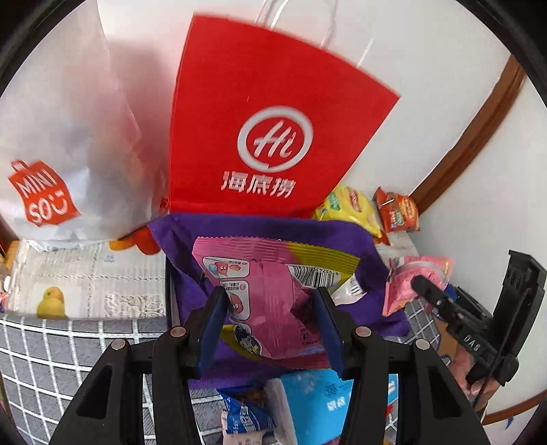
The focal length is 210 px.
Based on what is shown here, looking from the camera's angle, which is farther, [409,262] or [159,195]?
[159,195]

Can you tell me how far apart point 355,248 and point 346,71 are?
0.287 metres

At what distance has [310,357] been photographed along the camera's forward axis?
120 millimetres

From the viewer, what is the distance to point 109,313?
0.177 m

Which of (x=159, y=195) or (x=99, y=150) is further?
(x=159, y=195)

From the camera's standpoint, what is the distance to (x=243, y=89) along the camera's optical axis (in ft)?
0.504

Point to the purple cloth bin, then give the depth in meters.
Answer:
(259, 229), 0.306 meters

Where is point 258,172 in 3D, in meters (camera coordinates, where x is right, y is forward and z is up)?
(-0.013, 0.246, 0.078)

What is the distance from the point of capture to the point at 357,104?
18.1 centimetres

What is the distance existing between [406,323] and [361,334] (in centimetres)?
30.5

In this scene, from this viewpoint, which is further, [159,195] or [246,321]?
[159,195]

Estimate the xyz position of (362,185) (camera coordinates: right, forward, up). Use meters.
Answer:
(0.236, 0.483, 0.133)

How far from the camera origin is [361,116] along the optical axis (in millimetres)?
194

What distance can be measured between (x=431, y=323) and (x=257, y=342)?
1.480 feet

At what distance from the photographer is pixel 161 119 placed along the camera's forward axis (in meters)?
0.233

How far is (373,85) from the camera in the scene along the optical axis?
15.8 centimetres

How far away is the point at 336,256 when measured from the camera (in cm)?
12.7

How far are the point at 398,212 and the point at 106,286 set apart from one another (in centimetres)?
62.6
